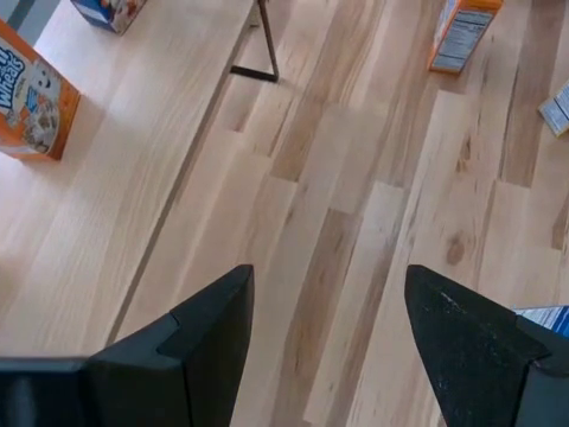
The surface at (257, 39) farther than the surface at (114, 338) by?
23.1 centimetres
In the actual world, the surface at (373, 354) is how far from the surface at (282, 50)?
40.7 centimetres
How big is the depth gap between the surface at (282, 50) and the surface at (324, 241)?
7.9 centimetres
How far back from the lens is the surface at (7, 142)?
30.7 centimetres
